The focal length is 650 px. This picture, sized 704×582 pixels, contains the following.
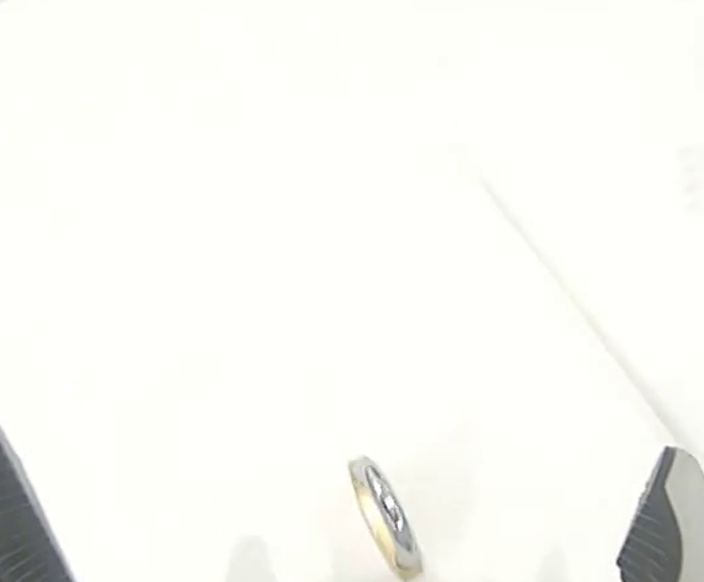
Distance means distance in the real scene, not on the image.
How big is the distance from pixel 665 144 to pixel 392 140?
12.2 cm

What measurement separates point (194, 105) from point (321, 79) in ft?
0.204

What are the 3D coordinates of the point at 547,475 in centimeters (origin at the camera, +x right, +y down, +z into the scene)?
(7.7, 7.1, 24.3)

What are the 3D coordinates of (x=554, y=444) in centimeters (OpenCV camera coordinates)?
(8.0, 6.0, 24.9)

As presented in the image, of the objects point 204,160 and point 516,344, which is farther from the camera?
point 204,160

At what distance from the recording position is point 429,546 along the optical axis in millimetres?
233

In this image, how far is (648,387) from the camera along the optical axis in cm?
25.6

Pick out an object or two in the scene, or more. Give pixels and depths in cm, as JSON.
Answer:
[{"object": "brass-rimmed lock", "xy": [386, 518], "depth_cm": 18.5}]

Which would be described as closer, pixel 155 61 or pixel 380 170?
pixel 380 170

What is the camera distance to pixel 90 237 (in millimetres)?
298

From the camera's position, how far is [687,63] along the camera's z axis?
1.054 ft

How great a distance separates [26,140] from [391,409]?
220 millimetres

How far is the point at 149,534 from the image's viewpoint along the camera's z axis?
23.9 centimetres

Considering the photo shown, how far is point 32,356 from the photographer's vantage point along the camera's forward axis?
27.4 cm

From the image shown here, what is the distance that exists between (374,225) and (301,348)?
0.213 feet

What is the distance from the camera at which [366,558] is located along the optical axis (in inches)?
9.13

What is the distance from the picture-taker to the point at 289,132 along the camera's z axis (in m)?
0.317

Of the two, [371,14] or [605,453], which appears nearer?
[605,453]
